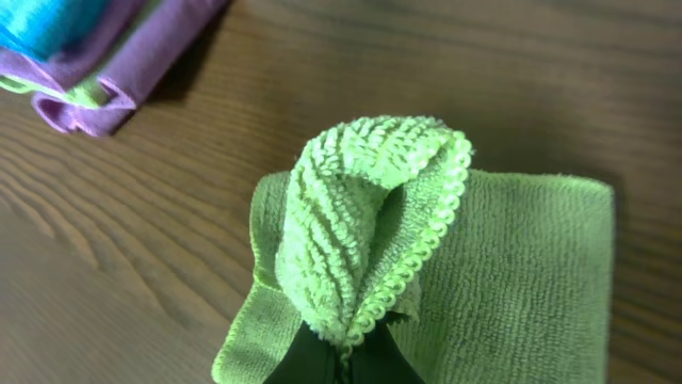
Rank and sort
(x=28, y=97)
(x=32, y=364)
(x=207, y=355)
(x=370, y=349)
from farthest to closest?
(x=28, y=97)
(x=32, y=364)
(x=207, y=355)
(x=370, y=349)

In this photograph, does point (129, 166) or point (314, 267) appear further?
point (129, 166)

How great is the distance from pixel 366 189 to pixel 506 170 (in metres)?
0.095

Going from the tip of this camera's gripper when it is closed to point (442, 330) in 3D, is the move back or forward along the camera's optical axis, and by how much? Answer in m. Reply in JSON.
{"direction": "forward", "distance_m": 0.041}

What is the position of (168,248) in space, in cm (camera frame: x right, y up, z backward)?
(-10.7, -3.7, -21.9)

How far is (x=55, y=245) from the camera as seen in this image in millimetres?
262

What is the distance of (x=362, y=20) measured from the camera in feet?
0.711

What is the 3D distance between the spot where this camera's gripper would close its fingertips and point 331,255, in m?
0.023

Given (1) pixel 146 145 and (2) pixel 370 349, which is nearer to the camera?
(2) pixel 370 349

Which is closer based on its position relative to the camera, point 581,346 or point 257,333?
point 581,346

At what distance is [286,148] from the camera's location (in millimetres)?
208

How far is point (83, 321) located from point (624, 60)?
13.30 inches

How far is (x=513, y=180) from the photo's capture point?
0.146 metres

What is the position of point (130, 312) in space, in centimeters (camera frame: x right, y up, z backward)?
(-13.0, -7.6, -21.4)

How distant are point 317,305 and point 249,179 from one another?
0.146 metres

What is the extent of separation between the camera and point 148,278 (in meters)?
0.217

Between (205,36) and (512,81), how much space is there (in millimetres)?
227

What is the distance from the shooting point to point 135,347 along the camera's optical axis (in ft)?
0.671

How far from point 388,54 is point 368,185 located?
134 mm

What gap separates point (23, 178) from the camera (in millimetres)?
308

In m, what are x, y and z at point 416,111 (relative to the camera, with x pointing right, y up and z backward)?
(0.042, 0.042, -0.183)

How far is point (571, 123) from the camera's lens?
0.153 metres

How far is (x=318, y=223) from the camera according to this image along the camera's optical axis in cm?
8.5

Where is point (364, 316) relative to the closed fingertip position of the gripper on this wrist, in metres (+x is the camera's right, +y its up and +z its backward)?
(0.006, 0.007, 0.019)

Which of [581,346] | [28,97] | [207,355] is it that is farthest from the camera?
[28,97]

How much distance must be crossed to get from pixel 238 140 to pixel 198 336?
0.391 ft

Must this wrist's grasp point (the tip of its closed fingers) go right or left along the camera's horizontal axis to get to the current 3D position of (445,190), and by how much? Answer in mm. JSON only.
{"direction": "right", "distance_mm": 28}
